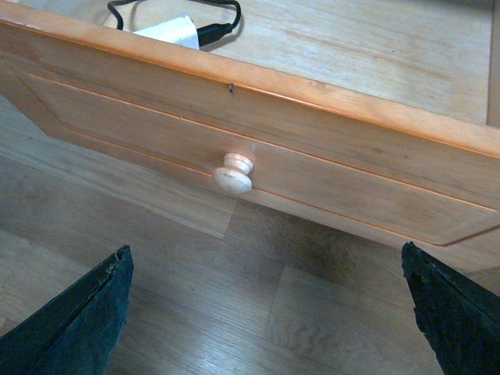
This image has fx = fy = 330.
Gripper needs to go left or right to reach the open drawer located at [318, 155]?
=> For the open drawer located at [318, 155], it's right.
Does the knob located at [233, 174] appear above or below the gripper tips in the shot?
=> The knob located at [233, 174] appears above the gripper tips in the shot.
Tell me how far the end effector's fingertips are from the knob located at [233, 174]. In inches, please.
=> 4 in, roughly.
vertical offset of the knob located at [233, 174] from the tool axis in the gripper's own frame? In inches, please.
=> It's 1 in down in the gripper's frame.
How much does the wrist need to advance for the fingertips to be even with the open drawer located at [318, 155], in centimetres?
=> Looks like 8 cm.
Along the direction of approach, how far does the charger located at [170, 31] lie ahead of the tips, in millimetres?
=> Roughly 197 mm ahead of the tips.
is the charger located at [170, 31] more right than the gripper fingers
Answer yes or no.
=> no
